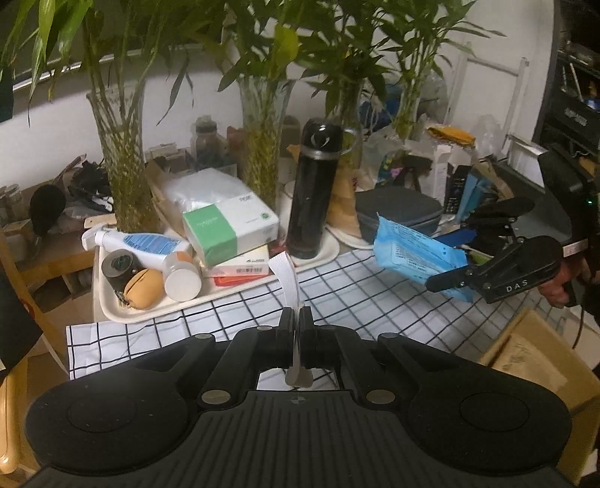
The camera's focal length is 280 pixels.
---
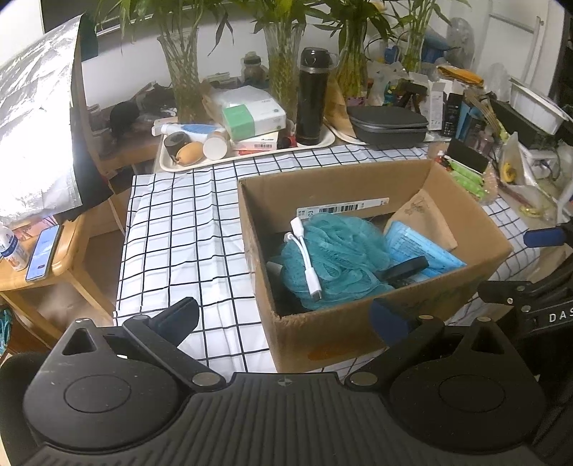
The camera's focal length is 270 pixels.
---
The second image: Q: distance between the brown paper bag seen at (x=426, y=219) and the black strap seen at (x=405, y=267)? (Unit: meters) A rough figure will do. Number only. 0.13
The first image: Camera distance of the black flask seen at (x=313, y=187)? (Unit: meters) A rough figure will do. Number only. 0.43
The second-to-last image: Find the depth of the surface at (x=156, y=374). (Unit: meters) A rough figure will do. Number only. 0.06
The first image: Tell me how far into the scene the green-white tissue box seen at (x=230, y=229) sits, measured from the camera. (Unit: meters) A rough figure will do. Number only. 0.41
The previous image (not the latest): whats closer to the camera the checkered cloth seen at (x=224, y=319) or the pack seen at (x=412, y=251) pack
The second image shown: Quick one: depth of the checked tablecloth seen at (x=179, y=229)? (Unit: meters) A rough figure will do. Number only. 0.45
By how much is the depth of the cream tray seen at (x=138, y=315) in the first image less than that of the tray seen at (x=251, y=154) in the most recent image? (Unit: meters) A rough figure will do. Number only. 0.23
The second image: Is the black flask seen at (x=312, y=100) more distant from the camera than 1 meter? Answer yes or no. no
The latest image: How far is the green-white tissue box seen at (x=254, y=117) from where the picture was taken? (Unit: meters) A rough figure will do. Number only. 0.55
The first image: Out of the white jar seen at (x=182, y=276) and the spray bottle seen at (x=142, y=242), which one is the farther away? spray bottle
